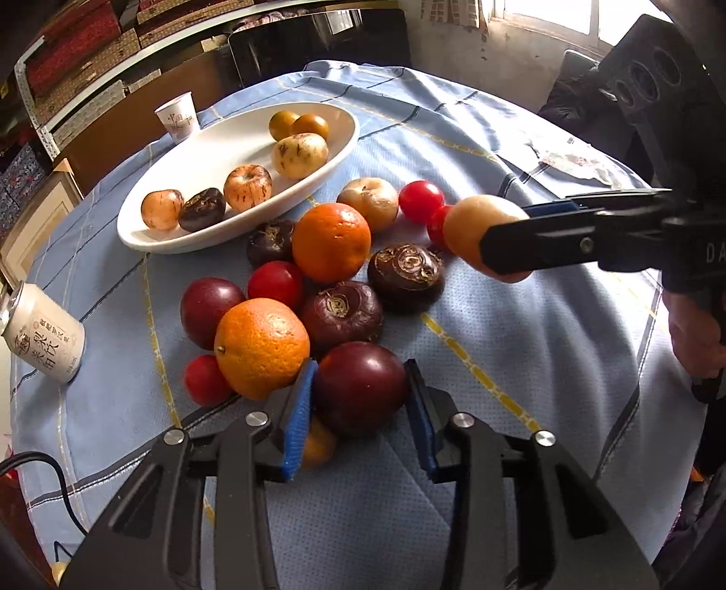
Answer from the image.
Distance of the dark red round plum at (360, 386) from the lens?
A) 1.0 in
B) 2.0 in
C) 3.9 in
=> C
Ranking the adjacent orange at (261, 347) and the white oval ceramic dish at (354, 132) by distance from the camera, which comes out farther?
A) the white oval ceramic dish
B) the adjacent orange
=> A
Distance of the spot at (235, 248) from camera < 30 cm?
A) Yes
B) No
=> A
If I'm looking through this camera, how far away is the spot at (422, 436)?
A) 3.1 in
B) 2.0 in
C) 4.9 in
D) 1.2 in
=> A
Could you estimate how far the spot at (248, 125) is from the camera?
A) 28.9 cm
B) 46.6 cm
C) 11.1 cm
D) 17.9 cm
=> A
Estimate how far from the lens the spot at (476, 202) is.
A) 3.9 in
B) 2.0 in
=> A
